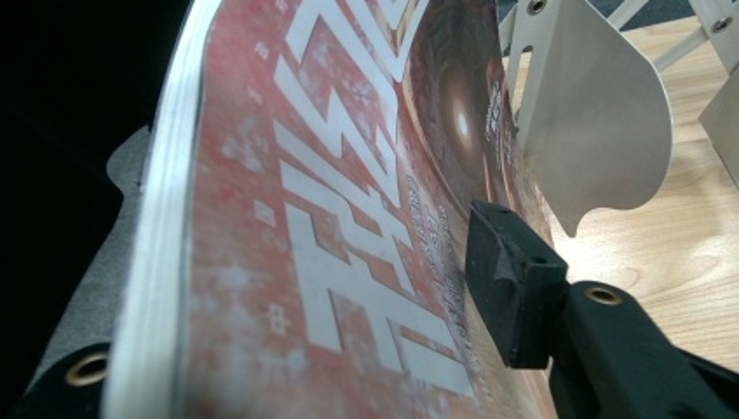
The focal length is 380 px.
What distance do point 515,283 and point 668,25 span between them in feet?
1.38

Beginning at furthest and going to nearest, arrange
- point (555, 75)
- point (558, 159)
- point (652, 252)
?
1. point (652, 252)
2. point (558, 159)
3. point (555, 75)

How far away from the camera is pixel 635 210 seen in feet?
0.90

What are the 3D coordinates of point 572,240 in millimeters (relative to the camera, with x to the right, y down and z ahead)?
(147, 22, 273)

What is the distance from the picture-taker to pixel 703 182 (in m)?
0.28

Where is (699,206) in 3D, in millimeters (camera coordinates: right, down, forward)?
(236, -2, 268)

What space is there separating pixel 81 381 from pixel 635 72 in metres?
0.20

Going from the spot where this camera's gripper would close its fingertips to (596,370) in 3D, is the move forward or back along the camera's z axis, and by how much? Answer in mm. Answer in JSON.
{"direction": "back", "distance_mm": 54}

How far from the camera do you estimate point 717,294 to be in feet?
0.78

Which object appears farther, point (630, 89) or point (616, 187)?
point (616, 187)

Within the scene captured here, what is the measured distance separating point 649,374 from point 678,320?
0.24 metres

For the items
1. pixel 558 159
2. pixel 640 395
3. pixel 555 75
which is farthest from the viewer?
pixel 558 159

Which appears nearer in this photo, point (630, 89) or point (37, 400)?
point (37, 400)

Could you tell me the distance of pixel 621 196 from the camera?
186mm

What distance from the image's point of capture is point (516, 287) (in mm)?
80

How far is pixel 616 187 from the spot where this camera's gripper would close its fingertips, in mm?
137

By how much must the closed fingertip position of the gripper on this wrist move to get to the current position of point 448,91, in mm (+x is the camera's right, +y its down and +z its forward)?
(21, -49, 37)

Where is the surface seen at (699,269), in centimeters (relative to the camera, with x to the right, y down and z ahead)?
(21.7, 3.9, 24.7)

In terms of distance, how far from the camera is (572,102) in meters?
0.20

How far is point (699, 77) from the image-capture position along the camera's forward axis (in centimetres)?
32.4

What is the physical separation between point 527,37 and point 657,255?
0.18 metres

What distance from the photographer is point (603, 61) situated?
168 millimetres

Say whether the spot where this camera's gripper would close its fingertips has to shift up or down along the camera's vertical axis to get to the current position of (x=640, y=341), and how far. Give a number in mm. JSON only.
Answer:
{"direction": "down", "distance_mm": 18}

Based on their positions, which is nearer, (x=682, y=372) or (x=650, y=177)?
(x=682, y=372)

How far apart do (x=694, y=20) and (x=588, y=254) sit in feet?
0.90

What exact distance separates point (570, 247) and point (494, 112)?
13.4cm

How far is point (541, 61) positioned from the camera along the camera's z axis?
214 mm
